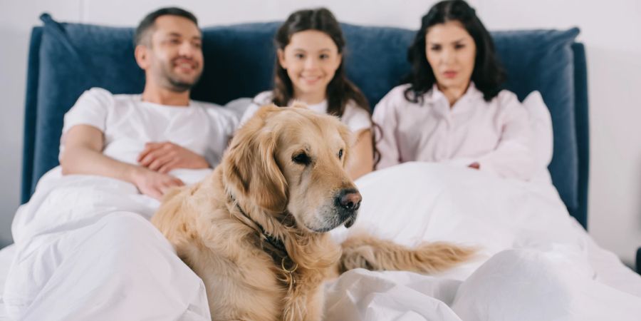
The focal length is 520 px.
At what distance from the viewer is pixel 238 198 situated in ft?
3.32

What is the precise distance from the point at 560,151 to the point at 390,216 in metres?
1.06

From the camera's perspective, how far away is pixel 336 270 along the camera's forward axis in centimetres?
129

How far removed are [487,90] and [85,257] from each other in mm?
1699

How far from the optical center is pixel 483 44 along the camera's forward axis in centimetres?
207

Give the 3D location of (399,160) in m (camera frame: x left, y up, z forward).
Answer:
(-0.33, 0.00, 2.18)

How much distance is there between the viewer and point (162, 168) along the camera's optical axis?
6.17 ft

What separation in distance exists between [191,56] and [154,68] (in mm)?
168

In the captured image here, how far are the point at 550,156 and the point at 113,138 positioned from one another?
68.3 inches

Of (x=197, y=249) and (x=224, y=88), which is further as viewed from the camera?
(x=224, y=88)

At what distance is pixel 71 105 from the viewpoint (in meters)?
2.25

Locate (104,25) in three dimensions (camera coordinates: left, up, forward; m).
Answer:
(1.04, 0.65, 2.52)

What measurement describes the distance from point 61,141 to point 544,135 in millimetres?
1938

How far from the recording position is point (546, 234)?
146 cm

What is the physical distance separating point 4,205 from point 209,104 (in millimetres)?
1316

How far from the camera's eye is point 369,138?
1994 mm

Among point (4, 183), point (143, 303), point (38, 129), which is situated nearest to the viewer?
point (143, 303)

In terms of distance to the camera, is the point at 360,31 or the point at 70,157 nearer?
the point at 70,157

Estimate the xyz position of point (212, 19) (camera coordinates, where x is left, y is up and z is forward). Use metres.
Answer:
(0.55, 0.71, 2.67)

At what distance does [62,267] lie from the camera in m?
0.88

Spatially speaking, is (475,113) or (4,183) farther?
(4,183)

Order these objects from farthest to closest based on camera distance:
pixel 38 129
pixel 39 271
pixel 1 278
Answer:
pixel 38 129 → pixel 1 278 → pixel 39 271

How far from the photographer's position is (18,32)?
2676 mm
